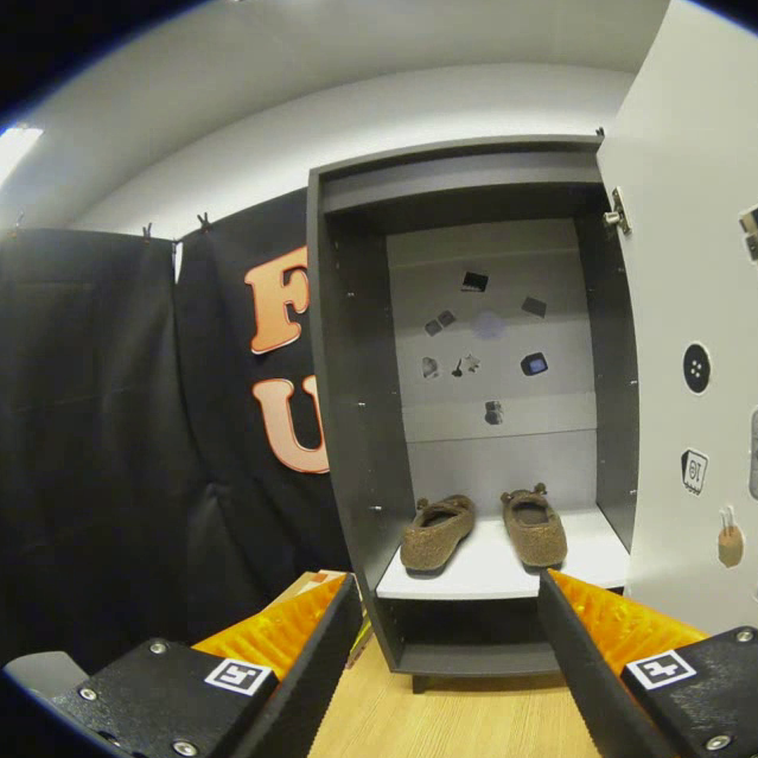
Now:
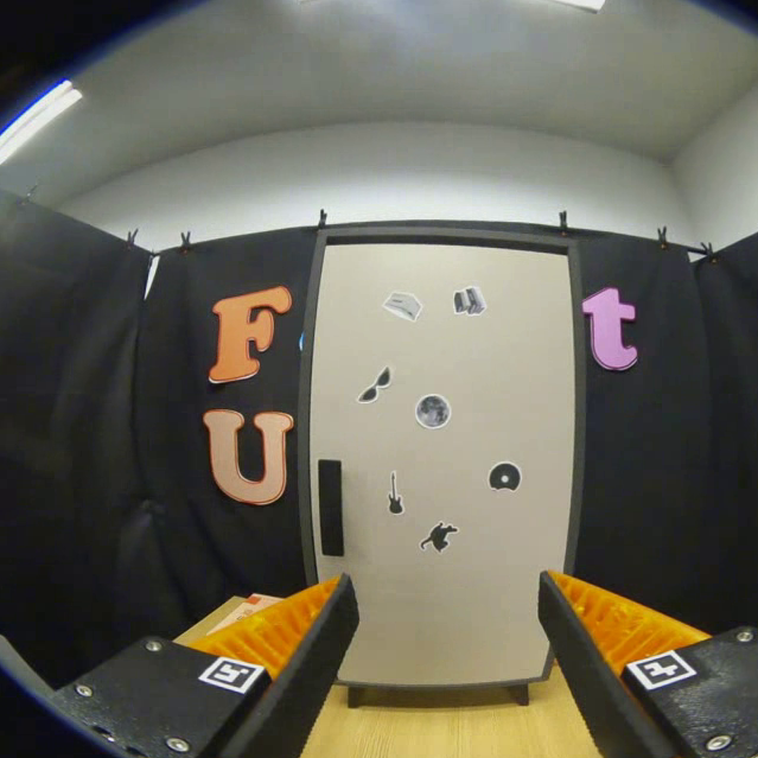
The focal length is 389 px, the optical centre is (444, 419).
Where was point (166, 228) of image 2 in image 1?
[185, 214]
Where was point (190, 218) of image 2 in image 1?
[208, 200]
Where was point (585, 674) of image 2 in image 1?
on the gripper
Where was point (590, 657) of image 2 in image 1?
on the gripper
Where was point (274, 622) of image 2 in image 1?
on the gripper
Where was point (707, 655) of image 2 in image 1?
on the gripper
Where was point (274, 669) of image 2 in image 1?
on the gripper
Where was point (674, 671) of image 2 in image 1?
on the gripper
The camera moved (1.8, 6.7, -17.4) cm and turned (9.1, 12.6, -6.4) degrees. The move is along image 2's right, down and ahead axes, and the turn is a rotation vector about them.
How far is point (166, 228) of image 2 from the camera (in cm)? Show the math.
In image 1: (185, 214)
Lens distortion: too large to triangulate
Estimated depth: about 113.9 cm
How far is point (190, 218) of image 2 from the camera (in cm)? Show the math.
In image 1: (208, 200)
Lens distortion: too large to triangulate
Estimated depth: about 115.1 cm
